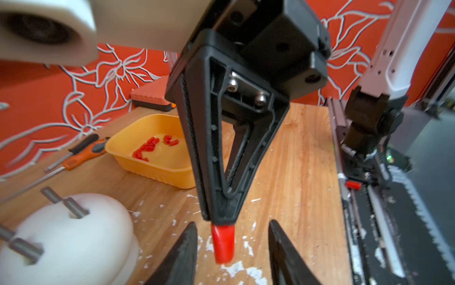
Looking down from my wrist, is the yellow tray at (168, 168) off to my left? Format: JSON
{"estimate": true}

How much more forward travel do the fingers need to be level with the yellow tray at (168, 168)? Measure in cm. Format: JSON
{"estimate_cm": 17.4}

